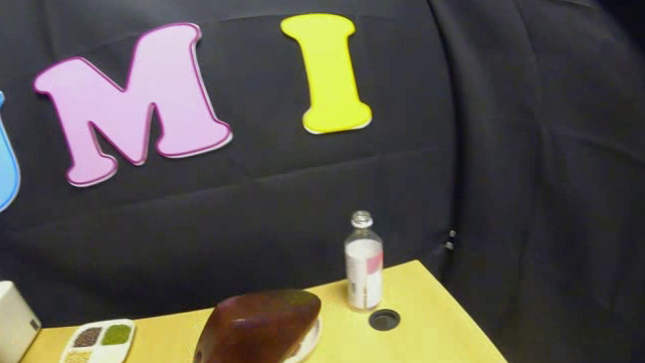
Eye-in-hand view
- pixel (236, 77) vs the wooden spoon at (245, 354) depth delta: 0.55 m.
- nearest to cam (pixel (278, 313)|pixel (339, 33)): Pixel (278, 313).
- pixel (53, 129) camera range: 0.48 m.
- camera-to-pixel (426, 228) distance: 0.88 m.
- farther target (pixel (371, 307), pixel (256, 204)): Pixel (256, 204).
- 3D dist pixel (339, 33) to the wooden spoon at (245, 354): 0.76 m.
